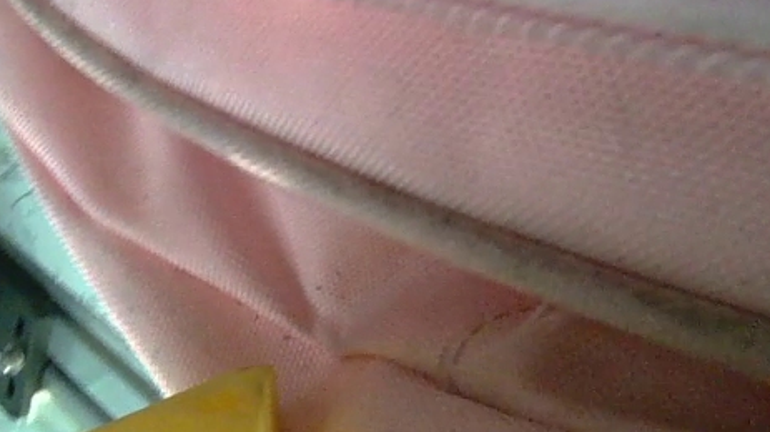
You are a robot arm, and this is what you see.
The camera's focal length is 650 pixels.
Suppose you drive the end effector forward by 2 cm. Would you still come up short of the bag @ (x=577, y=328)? no
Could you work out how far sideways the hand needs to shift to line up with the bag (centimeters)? 3.9 to the right
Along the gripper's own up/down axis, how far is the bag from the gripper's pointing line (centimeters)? 0.5 up
